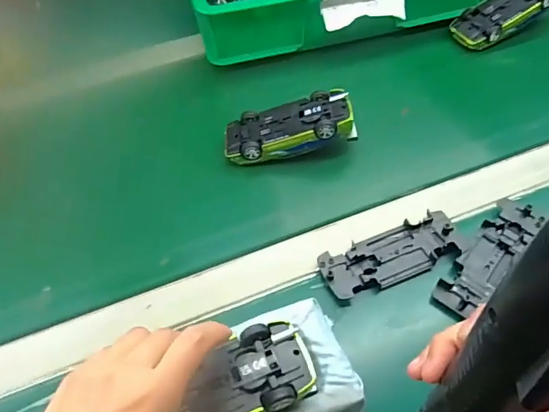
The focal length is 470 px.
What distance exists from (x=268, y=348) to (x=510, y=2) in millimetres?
523

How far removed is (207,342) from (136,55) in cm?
42.2

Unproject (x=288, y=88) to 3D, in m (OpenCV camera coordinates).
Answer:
(0.017, -0.141, 0.563)

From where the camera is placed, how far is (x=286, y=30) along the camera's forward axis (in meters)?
0.551

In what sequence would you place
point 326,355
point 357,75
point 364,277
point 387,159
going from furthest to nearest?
point 357,75 → point 387,159 → point 364,277 → point 326,355

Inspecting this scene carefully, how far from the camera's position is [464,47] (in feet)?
1.889

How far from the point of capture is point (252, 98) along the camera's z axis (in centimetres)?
55.6

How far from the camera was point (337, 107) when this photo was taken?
0.460m

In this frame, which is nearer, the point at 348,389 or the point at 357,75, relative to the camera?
the point at 348,389

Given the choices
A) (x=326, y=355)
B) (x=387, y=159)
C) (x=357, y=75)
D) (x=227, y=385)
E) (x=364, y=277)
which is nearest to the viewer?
(x=227, y=385)

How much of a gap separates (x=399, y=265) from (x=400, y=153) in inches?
6.37

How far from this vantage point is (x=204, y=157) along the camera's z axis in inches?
21.04

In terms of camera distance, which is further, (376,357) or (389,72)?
(389,72)

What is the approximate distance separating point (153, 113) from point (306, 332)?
0.324 m

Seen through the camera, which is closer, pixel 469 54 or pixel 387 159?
pixel 387 159

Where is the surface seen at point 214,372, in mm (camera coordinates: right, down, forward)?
(-39, 107, 299)

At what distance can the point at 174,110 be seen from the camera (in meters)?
0.540

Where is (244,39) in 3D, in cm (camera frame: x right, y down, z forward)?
(-3.5, -19.6, 55.1)

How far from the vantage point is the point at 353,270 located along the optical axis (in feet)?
1.289

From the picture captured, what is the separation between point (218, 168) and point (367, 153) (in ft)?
0.551

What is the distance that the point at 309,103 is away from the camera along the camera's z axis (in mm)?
470

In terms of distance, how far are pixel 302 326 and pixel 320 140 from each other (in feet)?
0.638

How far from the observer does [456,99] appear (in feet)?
1.724
